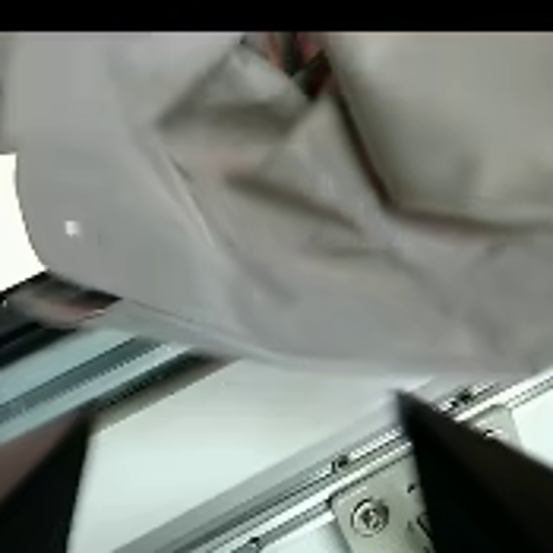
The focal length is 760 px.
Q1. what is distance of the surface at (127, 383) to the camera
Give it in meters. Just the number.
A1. 0.332

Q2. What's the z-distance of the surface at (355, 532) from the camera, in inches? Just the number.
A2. 14.9

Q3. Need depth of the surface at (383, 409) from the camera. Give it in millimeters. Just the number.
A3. 373

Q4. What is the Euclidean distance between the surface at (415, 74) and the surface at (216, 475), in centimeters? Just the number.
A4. 20.0

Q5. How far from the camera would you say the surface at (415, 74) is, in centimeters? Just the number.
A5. 31.1

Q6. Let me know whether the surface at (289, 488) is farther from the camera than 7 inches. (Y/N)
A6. Y.

